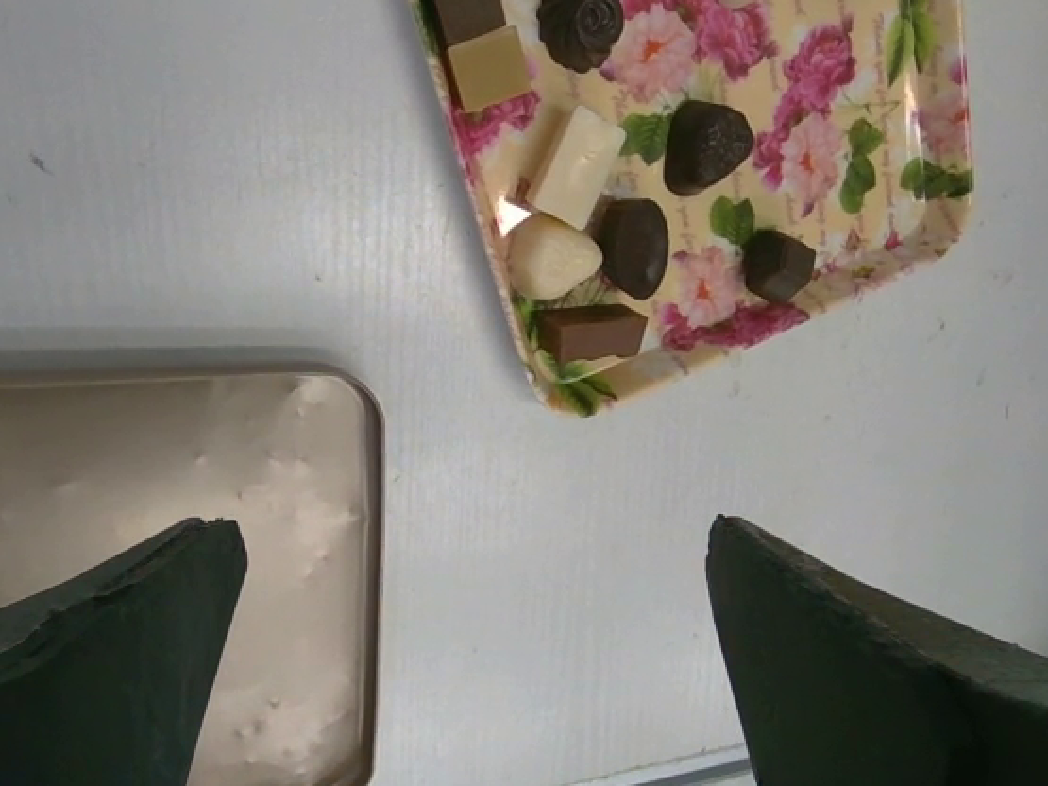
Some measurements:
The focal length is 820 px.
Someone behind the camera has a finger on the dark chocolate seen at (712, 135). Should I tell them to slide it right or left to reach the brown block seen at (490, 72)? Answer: Left.
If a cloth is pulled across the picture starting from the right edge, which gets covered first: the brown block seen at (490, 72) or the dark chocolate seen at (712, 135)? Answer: The dark chocolate.
